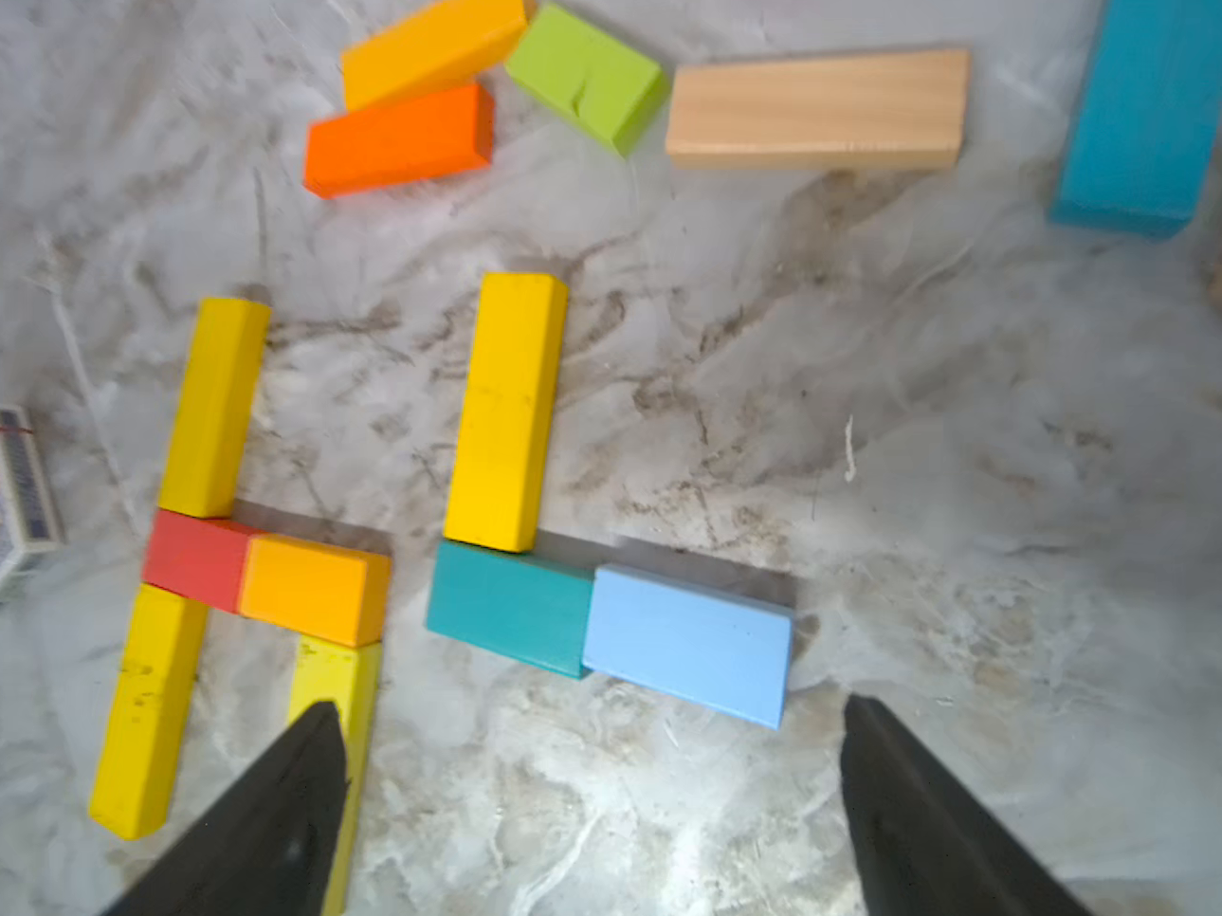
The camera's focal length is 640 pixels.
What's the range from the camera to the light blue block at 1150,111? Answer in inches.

Approximately 6.6 inches.

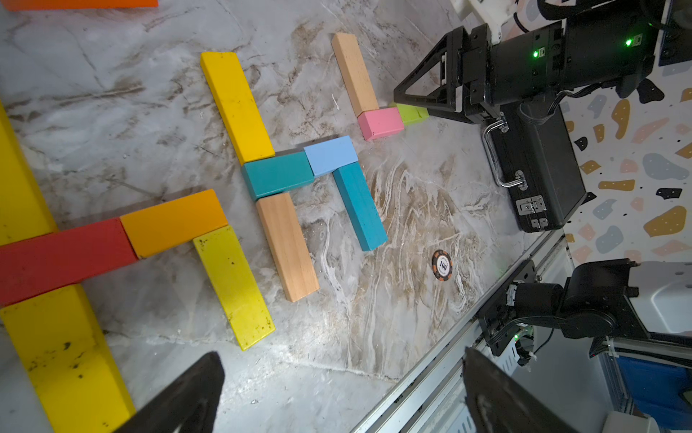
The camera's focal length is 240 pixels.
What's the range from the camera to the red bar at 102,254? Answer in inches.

Approximately 6.0 inches.

